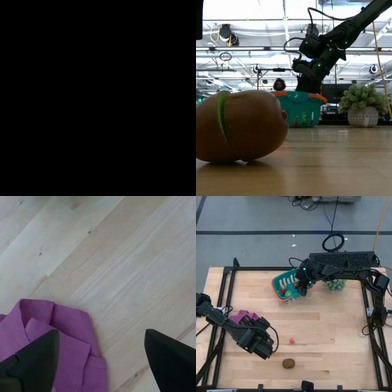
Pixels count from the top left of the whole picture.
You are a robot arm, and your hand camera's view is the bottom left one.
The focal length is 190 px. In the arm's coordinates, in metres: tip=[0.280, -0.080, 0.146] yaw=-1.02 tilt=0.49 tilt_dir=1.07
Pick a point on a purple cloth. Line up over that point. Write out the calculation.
Purple cloth: at (71, 356)
Where the gripper would land: (124, 328)
Error right in the image: about -0.065 m
Error up in the image: about -0.035 m
Image right, in the arm's axes = (cos(yaw), sin(yaw)) = (cos(-1.02), sin(-1.02)) = (0.523, -0.852)
Image up, in the arm's axes = (-sin(yaw), cos(yaw)) = (0.852, 0.523)
Move = error right * image right + error up * image up = -0.065 * (0.523, -0.852) + (-0.035) * (0.852, 0.523) = (-0.064, 0.037) m
Goal = tip + move = (0.280, -0.080) + (-0.064, 0.037) = (0.216, -0.043) m
Distance to move = sqrt((-0.064)^2 + 0.037^2) = 0.074 m
Already lined up (within 0.02 m)? 0.074 >= 0.02, so no
